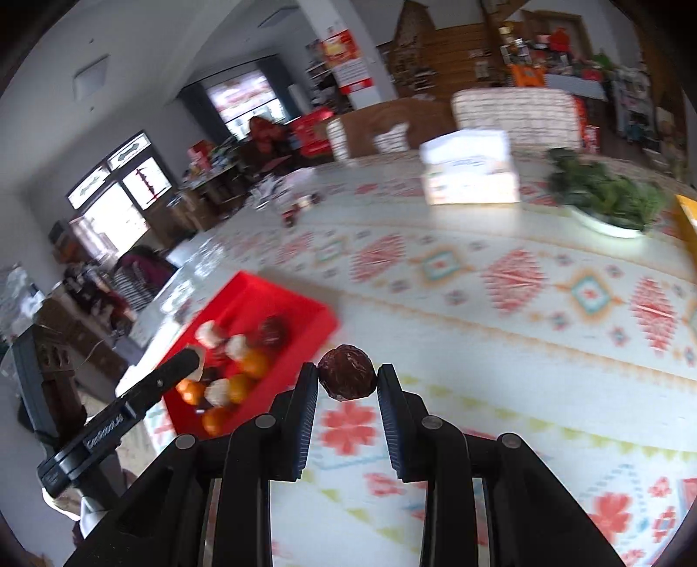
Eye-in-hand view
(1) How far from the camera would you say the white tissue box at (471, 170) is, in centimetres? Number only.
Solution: 32.1
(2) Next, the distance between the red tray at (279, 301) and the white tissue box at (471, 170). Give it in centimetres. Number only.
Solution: 33.9
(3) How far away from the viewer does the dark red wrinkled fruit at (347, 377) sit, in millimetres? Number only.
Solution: 116
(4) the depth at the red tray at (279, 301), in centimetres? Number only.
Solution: 37.8
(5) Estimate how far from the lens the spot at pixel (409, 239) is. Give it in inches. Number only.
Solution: 14.2
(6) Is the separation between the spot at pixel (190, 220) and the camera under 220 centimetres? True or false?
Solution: False
